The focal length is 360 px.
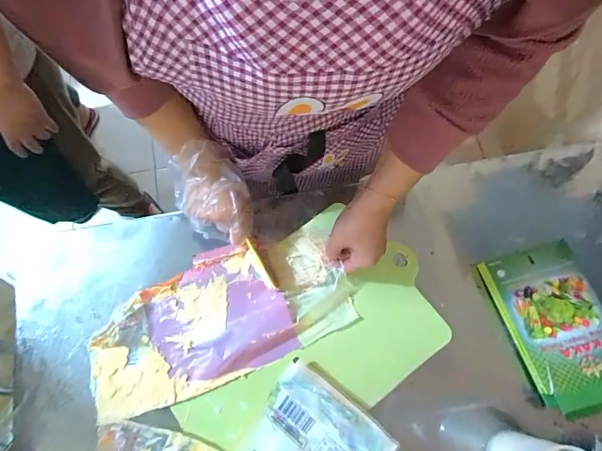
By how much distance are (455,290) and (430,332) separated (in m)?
0.16

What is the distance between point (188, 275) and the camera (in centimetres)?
47.7

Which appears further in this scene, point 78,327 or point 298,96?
point 78,327

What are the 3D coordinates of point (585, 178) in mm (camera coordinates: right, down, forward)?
(407, -68, 564)

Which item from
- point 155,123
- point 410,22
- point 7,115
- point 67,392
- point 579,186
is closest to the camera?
point 410,22

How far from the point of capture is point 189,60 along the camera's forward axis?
0.623 feet

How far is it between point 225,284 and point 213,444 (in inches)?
7.67

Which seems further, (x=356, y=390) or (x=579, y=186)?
(x=579, y=186)

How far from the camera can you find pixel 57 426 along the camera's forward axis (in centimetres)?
43.6

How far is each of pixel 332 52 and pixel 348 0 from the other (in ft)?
0.10

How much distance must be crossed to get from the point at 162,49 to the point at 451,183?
1.941 ft

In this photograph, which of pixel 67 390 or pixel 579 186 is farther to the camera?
pixel 579 186

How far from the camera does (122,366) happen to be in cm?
44.7

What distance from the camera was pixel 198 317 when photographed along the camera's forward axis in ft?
1.56

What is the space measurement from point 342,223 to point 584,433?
1.331 ft

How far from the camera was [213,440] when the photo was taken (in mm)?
432

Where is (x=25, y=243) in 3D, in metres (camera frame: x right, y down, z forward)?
(-1.145, 0.075, 1.390)

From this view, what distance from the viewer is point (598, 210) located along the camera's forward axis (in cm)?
55.5

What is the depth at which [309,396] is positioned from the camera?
447 mm

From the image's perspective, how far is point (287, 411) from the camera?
17.76 inches

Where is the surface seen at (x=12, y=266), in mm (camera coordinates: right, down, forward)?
(-1162, 164, 1343)

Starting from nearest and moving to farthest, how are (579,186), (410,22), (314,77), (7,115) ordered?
1. (410,22)
2. (314,77)
3. (7,115)
4. (579,186)

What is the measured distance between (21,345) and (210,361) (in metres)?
0.25
